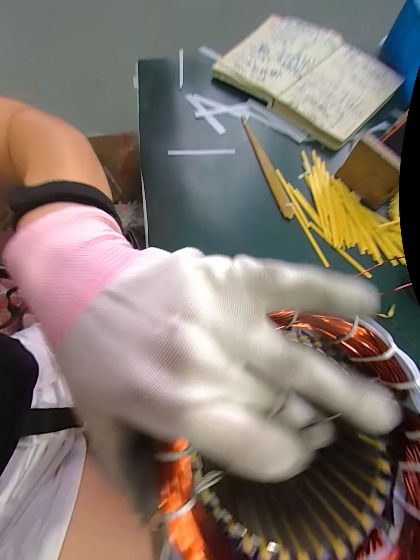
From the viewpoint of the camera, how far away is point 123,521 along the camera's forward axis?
39.3cm

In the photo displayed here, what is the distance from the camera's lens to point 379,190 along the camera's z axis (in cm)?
32.7

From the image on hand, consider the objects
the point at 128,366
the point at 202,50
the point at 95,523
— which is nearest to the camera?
the point at 128,366

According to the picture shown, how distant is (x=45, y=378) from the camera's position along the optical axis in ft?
1.198

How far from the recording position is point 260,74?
0.422m

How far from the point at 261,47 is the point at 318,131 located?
0.232 m

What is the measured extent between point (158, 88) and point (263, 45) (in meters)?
0.224

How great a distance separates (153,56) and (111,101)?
0.684ft

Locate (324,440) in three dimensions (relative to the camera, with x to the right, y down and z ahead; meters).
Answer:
(0.058, 0.082, 0.117)

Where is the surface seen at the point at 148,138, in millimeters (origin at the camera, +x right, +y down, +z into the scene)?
(-99, -229, 374)

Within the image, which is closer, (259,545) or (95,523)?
(259,545)

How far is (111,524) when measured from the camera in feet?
1.276

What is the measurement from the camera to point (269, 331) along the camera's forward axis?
0.094 m

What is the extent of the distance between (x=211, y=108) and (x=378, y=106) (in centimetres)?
28.9

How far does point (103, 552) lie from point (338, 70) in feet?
2.960

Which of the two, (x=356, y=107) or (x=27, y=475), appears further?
(x=356, y=107)

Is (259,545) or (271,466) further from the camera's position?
(259,545)

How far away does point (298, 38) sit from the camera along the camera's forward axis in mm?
456

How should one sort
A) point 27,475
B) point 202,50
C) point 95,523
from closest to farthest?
point 27,475 < point 95,523 < point 202,50

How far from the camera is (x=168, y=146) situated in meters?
0.376

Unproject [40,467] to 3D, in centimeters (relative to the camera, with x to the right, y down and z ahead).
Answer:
(-26.0, 28.8, 35.4)

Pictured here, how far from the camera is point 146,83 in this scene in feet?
1.427
